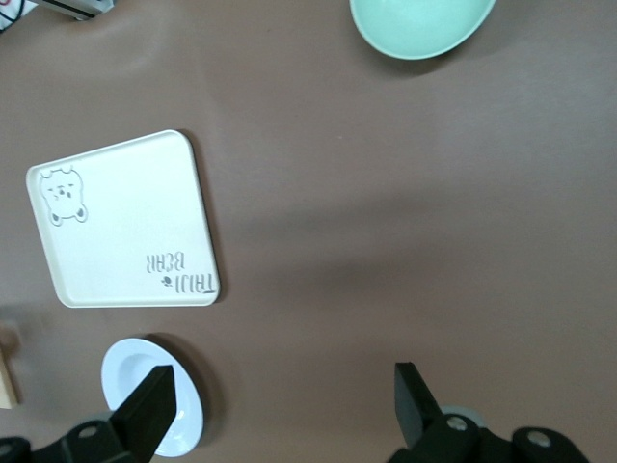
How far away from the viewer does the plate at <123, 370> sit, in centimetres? approximately 65.5 cm
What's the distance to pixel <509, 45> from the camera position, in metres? approximately 0.365 m
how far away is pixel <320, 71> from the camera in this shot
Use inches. approximately 17.4 in
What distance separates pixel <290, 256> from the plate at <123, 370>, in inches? approximately 15.7 in
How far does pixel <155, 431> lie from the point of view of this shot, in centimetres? approximately 13.0 cm
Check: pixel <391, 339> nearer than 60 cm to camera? yes
